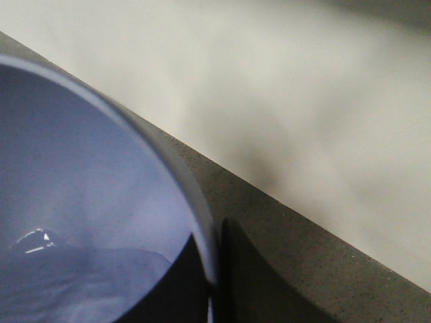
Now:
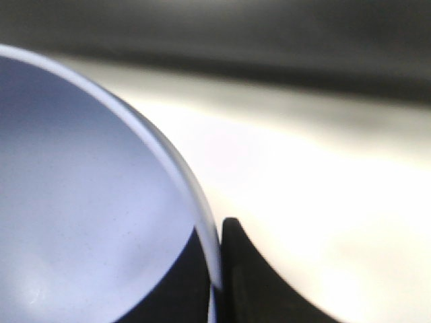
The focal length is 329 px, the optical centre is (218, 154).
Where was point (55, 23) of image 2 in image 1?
out of view
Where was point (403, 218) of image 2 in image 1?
out of view
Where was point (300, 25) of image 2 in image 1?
out of view
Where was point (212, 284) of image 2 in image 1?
on the gripper
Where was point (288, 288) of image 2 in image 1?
on the gripper
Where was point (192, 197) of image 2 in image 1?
moved
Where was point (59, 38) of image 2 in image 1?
out of view
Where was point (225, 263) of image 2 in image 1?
on the gripper
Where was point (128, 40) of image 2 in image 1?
out of view
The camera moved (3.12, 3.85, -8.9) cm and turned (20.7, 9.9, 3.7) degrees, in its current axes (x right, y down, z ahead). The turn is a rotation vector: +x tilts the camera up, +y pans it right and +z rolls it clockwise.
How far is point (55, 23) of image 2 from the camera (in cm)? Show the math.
Match in image 1: out of view, so can't triangulate
Estimated depth ≈ 32.5 cm
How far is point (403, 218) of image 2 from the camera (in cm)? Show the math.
Match in image 1: out of view, so can't triangulate
Estimated depth ≈ 31.9 cm
